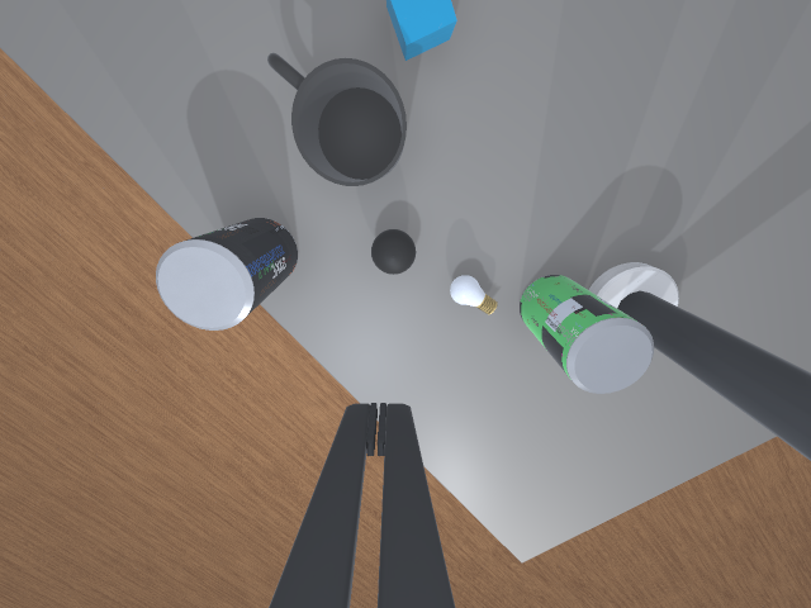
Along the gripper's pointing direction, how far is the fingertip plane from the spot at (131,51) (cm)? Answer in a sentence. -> The along-axis distance from the fingertips to the spot at (131,51) works out to 27.0cm.
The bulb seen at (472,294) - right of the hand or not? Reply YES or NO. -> YES.
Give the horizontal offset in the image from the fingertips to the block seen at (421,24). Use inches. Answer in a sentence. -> Measured left/right from the fingertips, the block seen at (421,24) sits 0.9in right.
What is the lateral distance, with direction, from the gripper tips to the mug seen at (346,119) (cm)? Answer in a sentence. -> The TCP must translate sideways to align with the mug seen at (346,119), by 3.9cm left.
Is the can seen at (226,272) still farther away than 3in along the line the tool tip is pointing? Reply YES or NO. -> YES.
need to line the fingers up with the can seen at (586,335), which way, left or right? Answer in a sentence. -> Horizontally, the can seen at (586,335) is offset from the gripper to the right.
